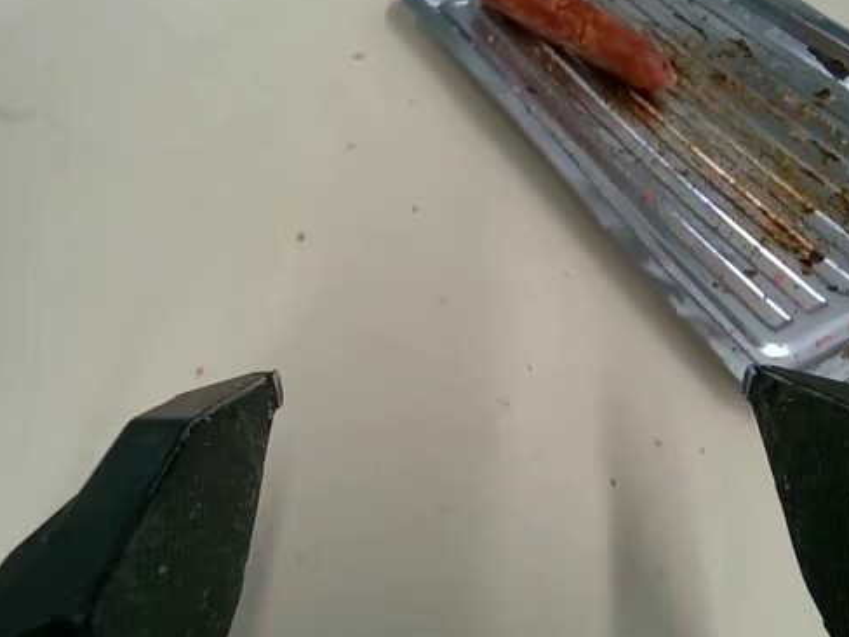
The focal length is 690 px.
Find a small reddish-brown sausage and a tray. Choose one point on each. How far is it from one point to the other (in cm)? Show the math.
Small reddish-brown sausage: pixel (562, 18), depth ≈ 25.4 cm
Tray: pixel (815, 201), depth ≈ 22.1 cm
Difference across the image ≈ 10.8 cm
Depth difference = 25.4 − 22.1 = 3.3 cm
Straight-line distance = √(difference across the image² + depth difference²) = √(10.8² + 3.3²) = 11.3 cm
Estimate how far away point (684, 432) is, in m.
0.17
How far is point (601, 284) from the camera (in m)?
0.21
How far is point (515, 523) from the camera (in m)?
0.16
